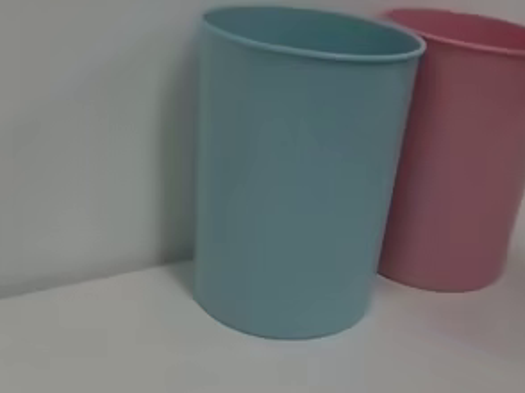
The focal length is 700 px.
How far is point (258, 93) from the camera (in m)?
0.441
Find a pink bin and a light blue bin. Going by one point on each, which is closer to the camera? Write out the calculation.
Pink bin: at (479, 104), depth ≈ 54.3 cm
Light blue bin: at (297, 140), depth ≈ 45.2 cm
Depths: 45.2 < 54.3
Answer: light blue bin
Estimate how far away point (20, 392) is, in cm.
42.6
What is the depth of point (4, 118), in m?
0.485
